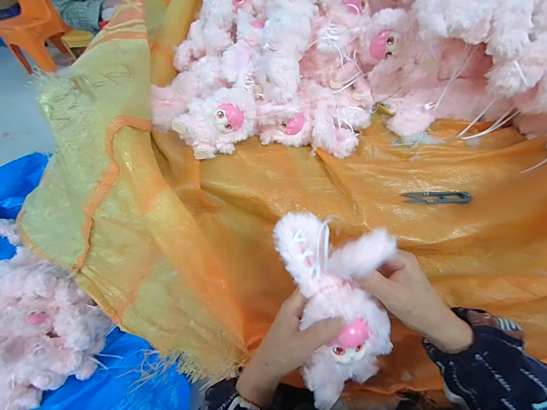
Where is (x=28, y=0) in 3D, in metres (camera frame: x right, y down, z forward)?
(-1.719, -1.431, 1.707)

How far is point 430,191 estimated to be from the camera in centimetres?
40.7

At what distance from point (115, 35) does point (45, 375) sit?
2.881 ft

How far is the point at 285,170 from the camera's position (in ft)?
1.504

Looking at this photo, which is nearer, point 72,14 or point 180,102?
point 180,102

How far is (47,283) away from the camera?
74.2 centimetres

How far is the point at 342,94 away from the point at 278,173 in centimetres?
21.9

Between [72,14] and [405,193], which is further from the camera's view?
[72,14]

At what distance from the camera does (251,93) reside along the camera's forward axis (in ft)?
1.521

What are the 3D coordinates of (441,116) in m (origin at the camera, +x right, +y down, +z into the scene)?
(0.326, -0.172, 0.471)

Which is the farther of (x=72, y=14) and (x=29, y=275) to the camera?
(x=72, y=14)

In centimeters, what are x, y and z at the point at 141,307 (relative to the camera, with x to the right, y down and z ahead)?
(-23.0, 17.8, 42.5)

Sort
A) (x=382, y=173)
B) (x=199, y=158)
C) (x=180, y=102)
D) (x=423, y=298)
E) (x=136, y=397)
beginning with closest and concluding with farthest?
1. (x=423, y=298)
2. (x=382, y=173)
3. (x=199, y=158)
4. (x=180, y=102)
5. (x=136, y=397)

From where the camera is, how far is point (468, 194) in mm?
393

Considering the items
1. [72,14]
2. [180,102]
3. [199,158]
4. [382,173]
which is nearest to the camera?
[382,173]

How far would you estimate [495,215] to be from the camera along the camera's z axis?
36.2cm

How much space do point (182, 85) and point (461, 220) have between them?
23.18 inches

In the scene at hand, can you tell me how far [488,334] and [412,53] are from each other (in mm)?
442

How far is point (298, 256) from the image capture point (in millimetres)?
281

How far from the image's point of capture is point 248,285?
416 mm

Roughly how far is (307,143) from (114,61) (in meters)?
0.381

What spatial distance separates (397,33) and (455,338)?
45.9 cm

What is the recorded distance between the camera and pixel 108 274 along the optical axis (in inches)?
17.44
